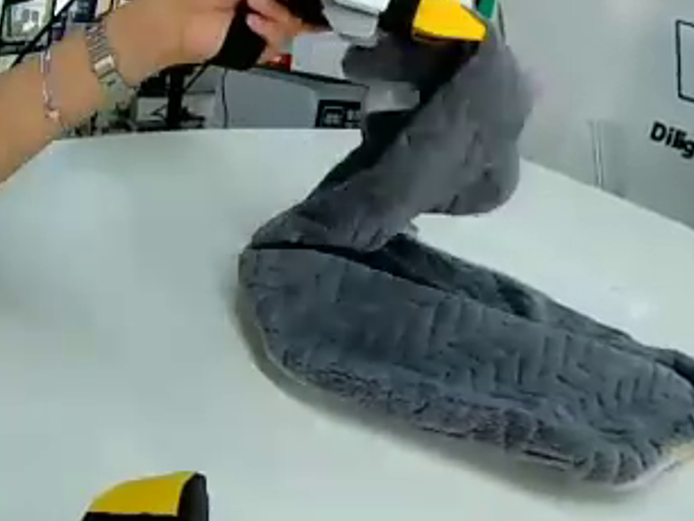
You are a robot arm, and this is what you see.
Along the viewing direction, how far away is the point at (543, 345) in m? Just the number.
0.27
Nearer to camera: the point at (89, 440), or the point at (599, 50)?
point at (89, 440)
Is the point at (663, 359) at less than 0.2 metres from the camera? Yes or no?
No.
